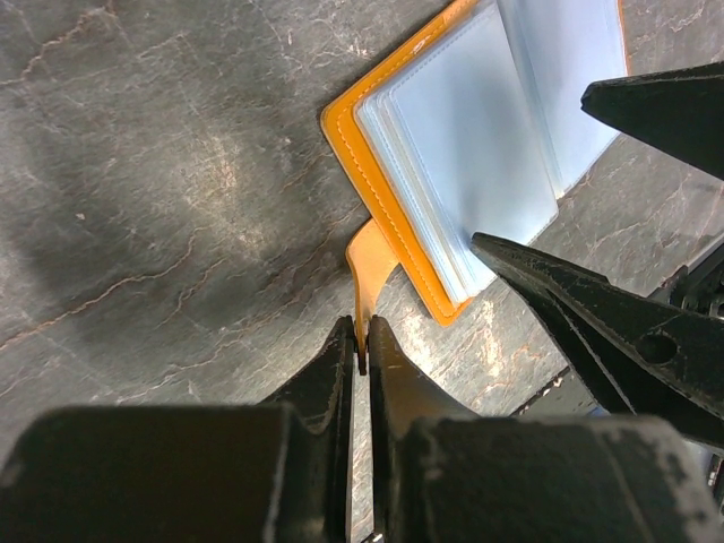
1. At what distance from the camera does point (294, 311) appear?
It's roughly 0.150 m from the lens.
2. At what distance from the camera does point (316, 277) appear?
It's roughly 0.151 m from the lens.
3. At what distance from the camera does point (319, 284) appear?
It's roughly 0.153 m from the lens.
